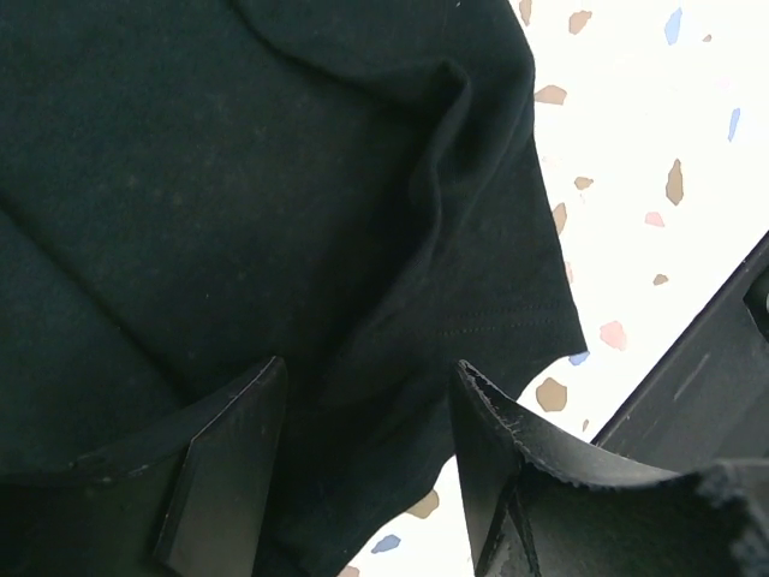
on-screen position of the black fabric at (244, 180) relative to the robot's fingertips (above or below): Above.
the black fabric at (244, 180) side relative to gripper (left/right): Left.
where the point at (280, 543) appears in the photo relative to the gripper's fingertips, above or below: Below.
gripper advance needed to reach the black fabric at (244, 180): 3.6 cm.
